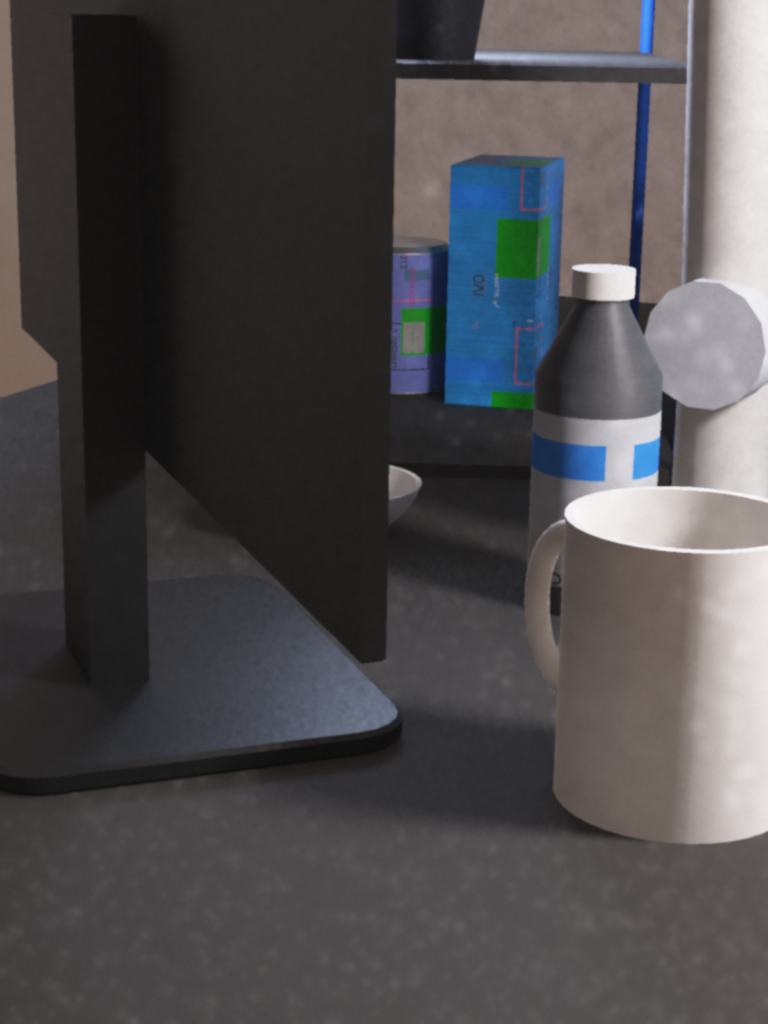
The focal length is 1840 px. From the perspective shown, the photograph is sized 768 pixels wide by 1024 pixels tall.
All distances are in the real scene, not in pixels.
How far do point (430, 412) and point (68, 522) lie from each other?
0.545 metres

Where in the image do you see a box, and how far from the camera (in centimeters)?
(502, 277), 128.8 centimeters

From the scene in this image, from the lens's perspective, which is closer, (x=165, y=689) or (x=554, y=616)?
(x=165, y=689)

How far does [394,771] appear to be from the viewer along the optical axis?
0.709 meters

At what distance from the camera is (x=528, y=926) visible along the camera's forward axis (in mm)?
591

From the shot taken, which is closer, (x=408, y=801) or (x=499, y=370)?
(x=408, y=801)

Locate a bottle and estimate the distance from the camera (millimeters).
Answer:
[593,405], 860 millimeters

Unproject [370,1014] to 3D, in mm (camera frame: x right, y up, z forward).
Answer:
(-4, -147, 538)

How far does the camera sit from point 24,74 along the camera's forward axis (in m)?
0.955

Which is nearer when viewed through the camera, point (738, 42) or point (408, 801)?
point (408, 801)

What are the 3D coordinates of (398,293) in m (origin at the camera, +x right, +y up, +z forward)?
(0.010, 0.157, 1.316)

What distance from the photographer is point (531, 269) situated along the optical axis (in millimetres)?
1282

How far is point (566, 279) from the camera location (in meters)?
4.620

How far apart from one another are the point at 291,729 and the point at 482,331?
2.058 ft

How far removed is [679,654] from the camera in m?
0.633

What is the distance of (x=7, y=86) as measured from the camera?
3.921 meters

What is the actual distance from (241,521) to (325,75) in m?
0.173

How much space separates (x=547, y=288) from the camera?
1331 millimetres

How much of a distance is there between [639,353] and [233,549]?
0.257m
